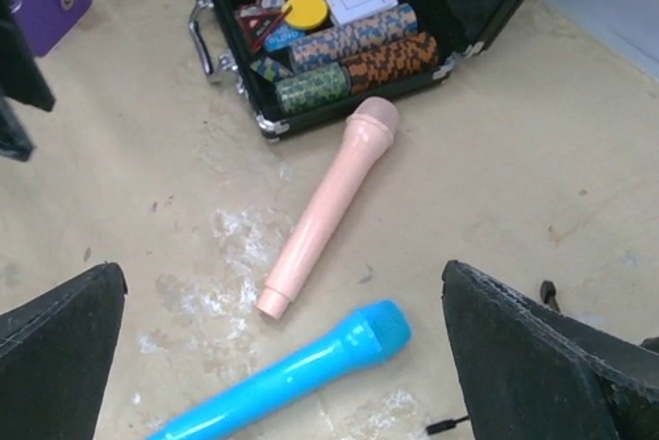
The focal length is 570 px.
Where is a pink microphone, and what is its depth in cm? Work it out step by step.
Location: (374, 121)
Opposite edges: (276, 318), (385, 100)
Size in the image = sqrt((385 - 276)^2 + (318 - 100)^2) = 244 px
Physical size: about 23.0 cm
Distance from the camera = focal length * physical size / size in the image = 570 * 23.0 / 244 = 53.7 cm
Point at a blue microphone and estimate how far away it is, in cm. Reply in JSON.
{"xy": [370, 336], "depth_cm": 45.1}
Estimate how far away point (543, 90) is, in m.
0.590
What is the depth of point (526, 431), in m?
0.097
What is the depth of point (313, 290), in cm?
52.1
